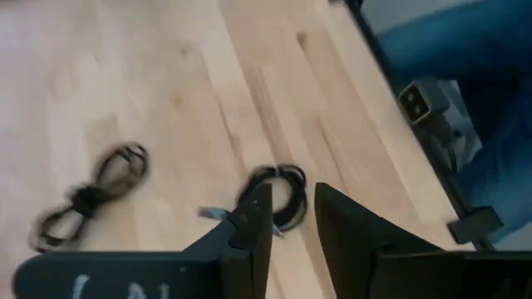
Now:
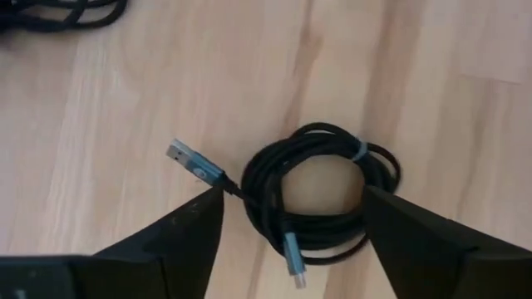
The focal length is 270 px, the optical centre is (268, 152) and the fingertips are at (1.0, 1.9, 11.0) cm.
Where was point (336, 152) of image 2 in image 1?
[270, 176]
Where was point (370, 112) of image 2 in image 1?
[275, 154]
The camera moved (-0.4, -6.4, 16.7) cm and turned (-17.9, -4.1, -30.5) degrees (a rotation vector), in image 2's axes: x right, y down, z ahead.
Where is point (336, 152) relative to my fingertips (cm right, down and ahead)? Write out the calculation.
Same point in image 1: (270, 176)
Lens distortion: small
Corrected for the turn = (270, 176) rotated by (17.9, 4.1, 30.5) degrees = (299, 97)
Disparity in y = 97 - 152 = -55 px
Pixels from centre = 97 - 152 = -55 px
Depth = (focal length * move down - pixels from centre * move ahead) / disparity = (270 * (-6.4) - (-55) * 16.7) / (-55) = (-1728 - (-918.5)) / (-55) = -809.5 / (-55) = 14.7 cm
Right of the camera = (x - centre x) * depth / focal length = (336 - 268) * 14.7 / 270 = 3.7 cm
Down from the camera = (y - centre y) * depth / focal length = (152 - 152) * 14.7 / 270 = 0.0 cm
Offset = (right, down, depth) - fingertips = (3.7, 0.0, 14.7) - (1.0, 1.9, 11.0) = (2.7, -1.9, 3.7) cm
Would closing now pinch that exact spot? no
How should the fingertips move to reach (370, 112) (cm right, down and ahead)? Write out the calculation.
Same point in image 1: (275, 154)
Lens distortion: small
Corrected for the turn = (275, 154) rotated by (17.9, 4.1, 30.5) degrees = (315, 80)
Disparity in x = 315 - 370 = -55 px
Pixels from centre = 315 - 268 = 47 px
Depth = (focal length * move right - pixels from centre * move ahead) / disparity = (270 * (-0.4) - 47 * 16.7) / (-55) = (-108 - 784.9) / (-55) = -892.9 / (-55) = 16.2 cm
Right of the camera = (x - centre x) * depth / focal length = (370 - 268) * 16.2 / 270 = 6.1 cm
Down from the camera = (y - centre y) * depth / focal length = (112 - 152) * 16.2 / 270 = -2.4 cm
Offset = (right, down, depth) - fingertips = (6.1, -2.4, 16.2) - (1.0, 1.9, 11.0) = (5.1, -4.3, 5.2) cm
Would closing now pinch that exact spot? no
